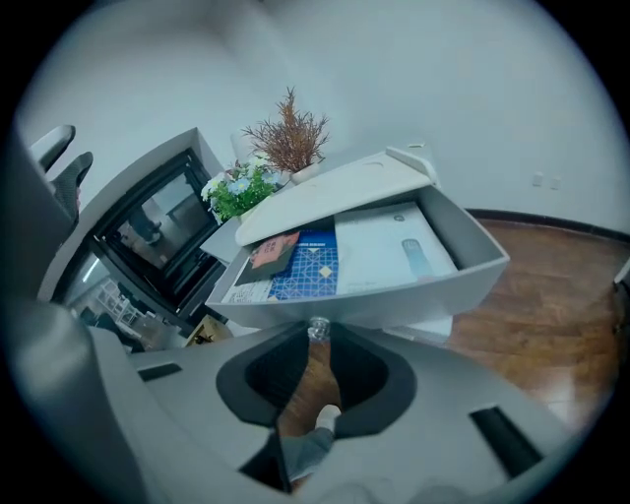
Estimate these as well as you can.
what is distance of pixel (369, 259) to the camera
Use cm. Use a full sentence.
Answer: Pixel (369, 259) has a depth from the camera of 12.3 cm.
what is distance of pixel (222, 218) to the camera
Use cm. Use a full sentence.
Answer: Pixel (222, 218) has a depth from the camera of 29.2 cm.
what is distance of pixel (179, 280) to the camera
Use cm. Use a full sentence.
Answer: Pixel (179, 280) has a depth from the camera of 111.2 cm.
